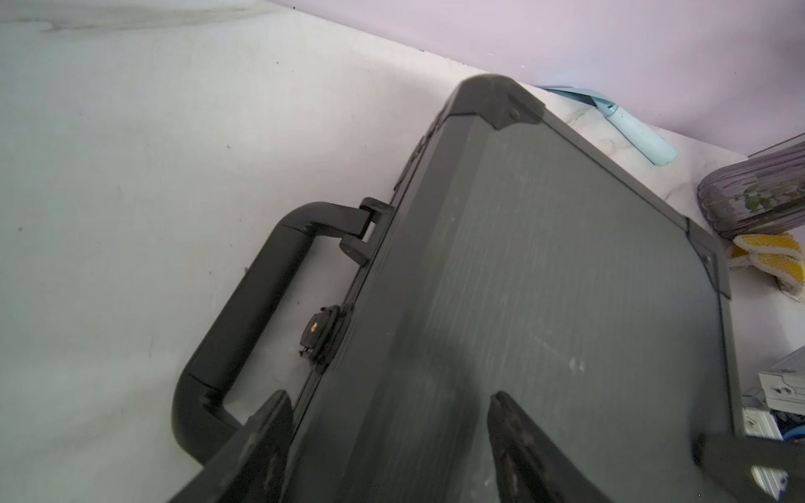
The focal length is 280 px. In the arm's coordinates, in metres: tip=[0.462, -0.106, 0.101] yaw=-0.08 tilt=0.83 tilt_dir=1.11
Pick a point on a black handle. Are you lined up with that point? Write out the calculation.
Black handle: at (244, 322)
Spot straight below the gripper: (397, 407)
Error right in the picture ≈ -0.056 m
Error up in the picture ≈ 0.029 m
Picture right, in the arm's axes = (cos(yaw), sin(yaw)) = (cos(-0.08), sin(-0.08)) = (0.997, -0.080)
Picture up, in the arm's axes = (-sin(yaw), cos(yaw)) = (0.080, 0.997)
Move = error right * picture right + error up * picture up = -0.056 * (0.997, -0.080) + 0.029 * (0.080, 0.997) = (-0.054, 0.033) m
Goal = tip + move = (0.462, -0.106) + (-0.054, 0.033) = (0.408, -0.073) m
Length of the move = sqrt((-0.054)^2 + 0.033^2) = 0.063 m
Lined up (within 0.02 m)? 0.063 >= 0.02, so no
